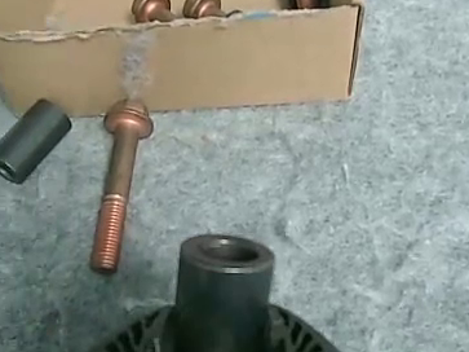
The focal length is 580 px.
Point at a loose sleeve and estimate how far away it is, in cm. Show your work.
Position in the image: (25, 141)
Endpoints: (14, 126), (45, 156)
Span in the image = sqrt((45 - 14)^2 + (156 - 126)^2) = 43 px
True span ≈ 1.8 cm
Depth = focal length * true span / span in the image = 580 * 1.8 / 43 = 24.3 cm
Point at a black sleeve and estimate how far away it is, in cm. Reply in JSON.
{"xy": [224, 315], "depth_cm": 10.6}
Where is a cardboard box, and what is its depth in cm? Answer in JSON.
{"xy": [169, 62], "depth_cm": 23.5}
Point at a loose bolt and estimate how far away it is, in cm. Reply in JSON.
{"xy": [119, 185], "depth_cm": 23.0}
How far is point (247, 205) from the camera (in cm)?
23.2
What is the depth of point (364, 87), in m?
0.26
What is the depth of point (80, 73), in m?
0.24
